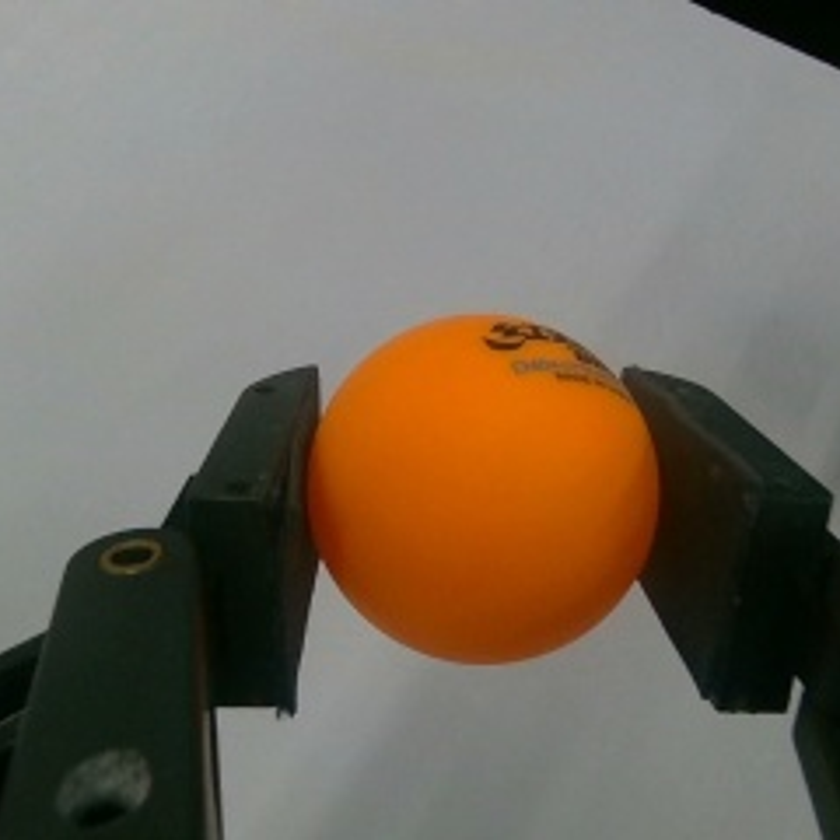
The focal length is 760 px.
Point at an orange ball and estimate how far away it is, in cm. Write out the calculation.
Pixel: (481, 456)
Edge pixels: (309, 490), (656, 490)
Apparent size = 656 - 309 = 347 px
Real size: about 4.0 cm
Distance = focal length * real size / apparent size = 760 * 4.0 / 347 = 8.8 cm
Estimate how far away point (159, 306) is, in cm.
23.4
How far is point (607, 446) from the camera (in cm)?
8.4
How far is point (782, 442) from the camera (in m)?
0.24
